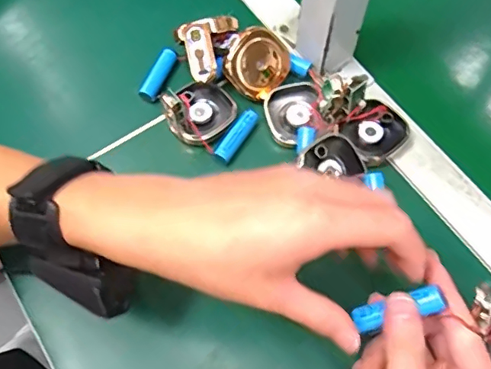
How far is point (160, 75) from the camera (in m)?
0.439
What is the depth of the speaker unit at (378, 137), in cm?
41.9
